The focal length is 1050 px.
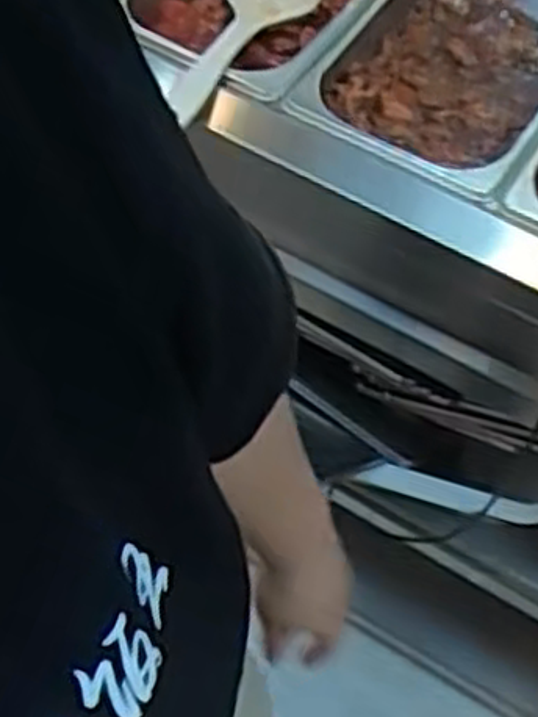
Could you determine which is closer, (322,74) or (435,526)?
(322,74)

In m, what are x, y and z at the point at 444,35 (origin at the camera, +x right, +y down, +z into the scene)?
(0.142, -0.261, 0.830)

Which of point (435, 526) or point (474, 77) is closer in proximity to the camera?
point (474, 77)

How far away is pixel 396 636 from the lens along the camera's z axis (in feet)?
4.459

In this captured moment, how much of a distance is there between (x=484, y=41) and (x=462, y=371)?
0.882ft

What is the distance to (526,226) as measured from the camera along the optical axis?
2.258 ft

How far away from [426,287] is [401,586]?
0.676 meters

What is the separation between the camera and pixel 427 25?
83.2cm

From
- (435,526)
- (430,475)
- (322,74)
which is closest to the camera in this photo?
(322,74)

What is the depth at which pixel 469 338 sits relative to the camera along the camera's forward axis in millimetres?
751

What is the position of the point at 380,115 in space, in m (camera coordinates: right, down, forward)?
(0.084, -0.184, 0.784)

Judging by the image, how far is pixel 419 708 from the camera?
1.354 metres

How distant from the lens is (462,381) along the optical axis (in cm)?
79.3

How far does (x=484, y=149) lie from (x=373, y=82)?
0.332ft

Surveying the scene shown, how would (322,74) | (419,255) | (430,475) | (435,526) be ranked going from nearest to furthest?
(419,255) → (322,74) → (430,475) → (435,526)

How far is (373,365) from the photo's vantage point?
0.952 m

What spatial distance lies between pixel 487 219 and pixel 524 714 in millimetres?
832

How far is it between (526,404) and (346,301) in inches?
6.20

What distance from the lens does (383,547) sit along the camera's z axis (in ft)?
4.264

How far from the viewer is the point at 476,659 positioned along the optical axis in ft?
4.306

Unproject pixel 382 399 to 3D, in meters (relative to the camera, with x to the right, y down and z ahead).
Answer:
(0.107, 0.039, 0.985)

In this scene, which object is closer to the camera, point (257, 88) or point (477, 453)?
point (257, 88)

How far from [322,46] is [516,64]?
153 mm
